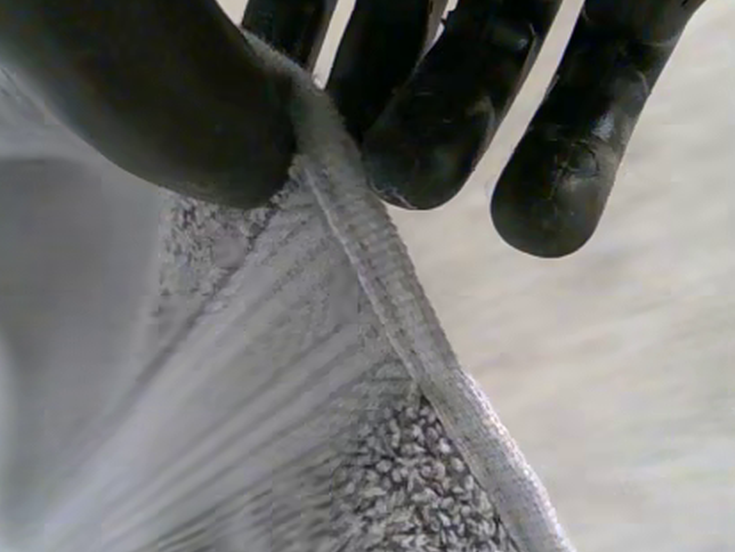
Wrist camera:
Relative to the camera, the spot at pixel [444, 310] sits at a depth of 22.7 in.
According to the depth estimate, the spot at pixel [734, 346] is 19.9 in from the camera.
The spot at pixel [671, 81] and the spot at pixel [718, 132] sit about 2.0 in from each other.
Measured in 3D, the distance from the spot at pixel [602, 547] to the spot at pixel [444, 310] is 8.2 in.
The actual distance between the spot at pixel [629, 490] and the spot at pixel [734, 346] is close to 5.0 in.
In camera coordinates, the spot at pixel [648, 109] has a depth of 21.1 in.
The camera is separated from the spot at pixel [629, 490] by 20.5 in.
